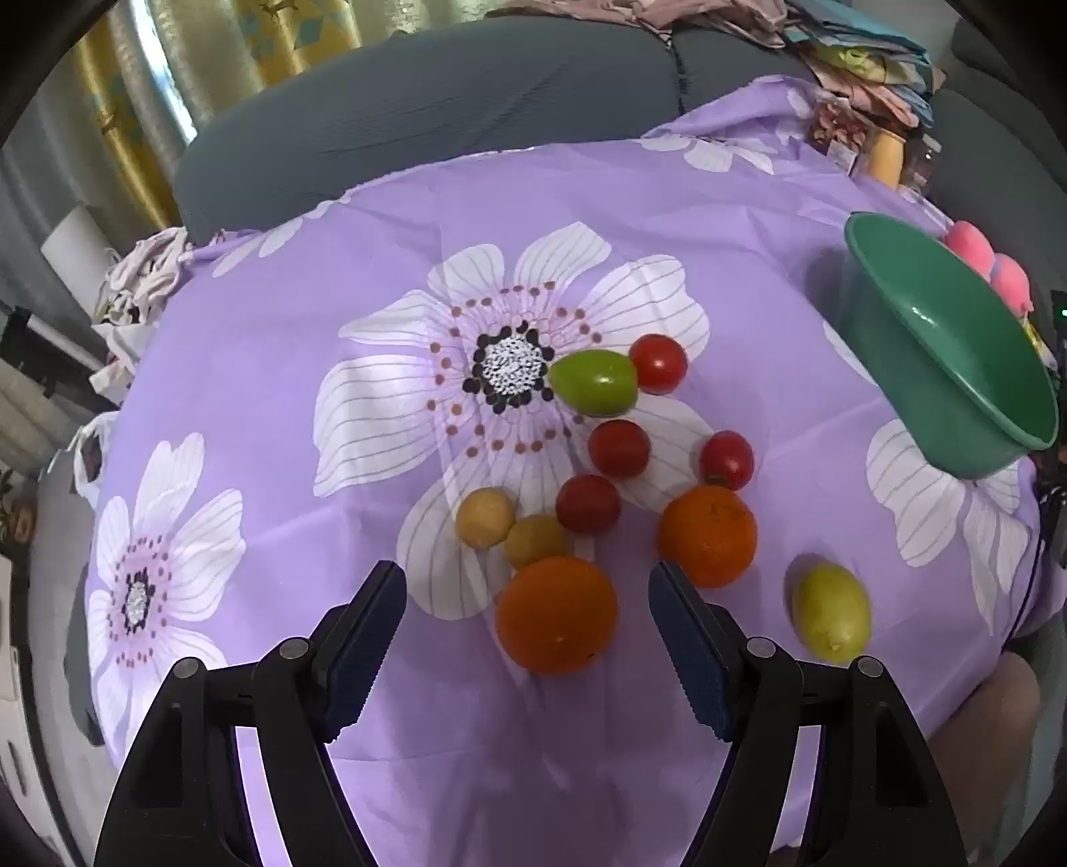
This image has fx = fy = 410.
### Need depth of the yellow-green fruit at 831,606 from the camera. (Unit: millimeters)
123 millimeters

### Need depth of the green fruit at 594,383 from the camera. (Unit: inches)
7.6 inches

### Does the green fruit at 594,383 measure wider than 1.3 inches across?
yes

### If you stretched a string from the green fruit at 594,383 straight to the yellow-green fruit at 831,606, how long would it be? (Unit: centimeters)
14.7 centimeters

